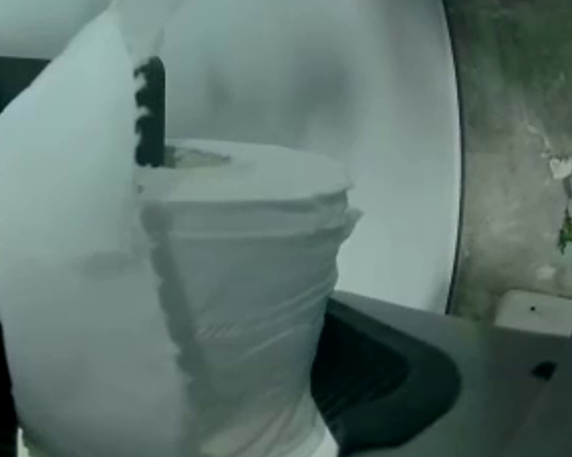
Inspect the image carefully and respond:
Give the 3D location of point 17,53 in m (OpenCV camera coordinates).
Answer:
(-0.136, -0.089, 0.098)

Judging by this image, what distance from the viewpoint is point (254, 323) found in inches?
3.42

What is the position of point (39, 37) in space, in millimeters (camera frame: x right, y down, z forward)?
(-129, -102, 104)

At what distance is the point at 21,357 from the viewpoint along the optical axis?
0.208 feet

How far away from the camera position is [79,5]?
4.54 inches

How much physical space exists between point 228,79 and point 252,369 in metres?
0.195

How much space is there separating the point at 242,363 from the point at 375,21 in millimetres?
437

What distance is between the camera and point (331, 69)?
11.76 inches

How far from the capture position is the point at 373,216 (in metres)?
0.402

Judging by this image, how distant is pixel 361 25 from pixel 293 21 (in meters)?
0.135

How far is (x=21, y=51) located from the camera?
0.099 meters

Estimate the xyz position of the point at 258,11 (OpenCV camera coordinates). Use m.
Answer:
(-0.011, -0.182, 0.220)

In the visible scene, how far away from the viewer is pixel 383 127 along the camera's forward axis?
1.317 feet

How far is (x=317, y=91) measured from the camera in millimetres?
286

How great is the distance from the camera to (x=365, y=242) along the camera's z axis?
39.6 centimetres
